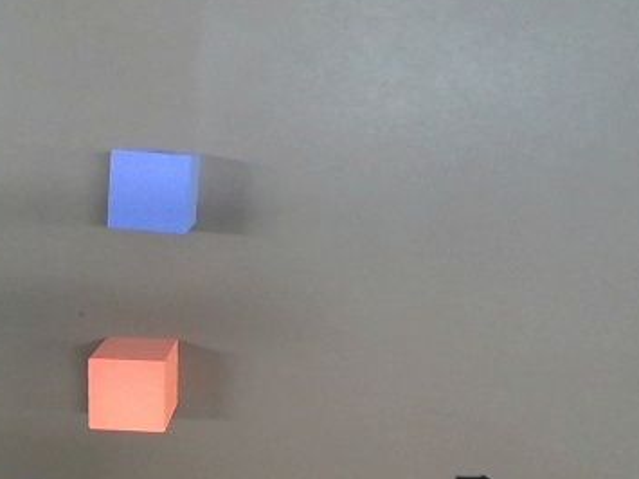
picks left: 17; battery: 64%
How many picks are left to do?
There are 17 picks left.
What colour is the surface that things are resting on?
The surface is a dull grey.
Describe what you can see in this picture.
Two plain blocks, one blue and one orange-red, sit apart on a grey surface, with a small dark shape at the bottom edge.
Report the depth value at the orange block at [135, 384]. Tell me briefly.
That's 55 cm.
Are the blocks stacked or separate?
Separate, not stacked
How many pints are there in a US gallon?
There are 8 pints in a US gallon.
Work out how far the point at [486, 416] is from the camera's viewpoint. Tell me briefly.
63 cm, roughly.
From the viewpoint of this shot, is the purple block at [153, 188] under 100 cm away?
yes
